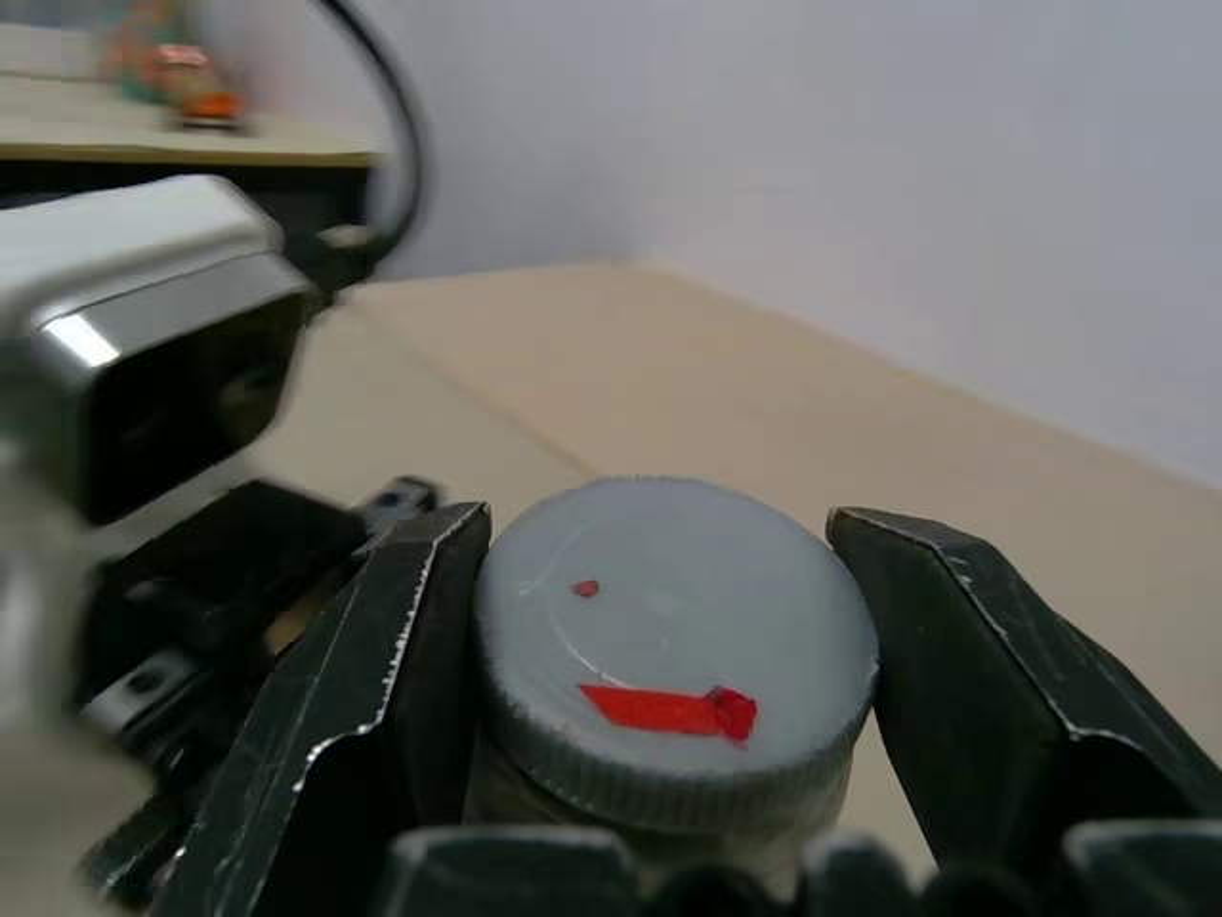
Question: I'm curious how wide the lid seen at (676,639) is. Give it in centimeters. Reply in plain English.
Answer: The lid seen at (676,639) measures 4.2cm across.

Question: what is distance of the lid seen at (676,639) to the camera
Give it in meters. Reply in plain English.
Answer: The range from the camera to the lid seen at (676,639) is 0.080m.

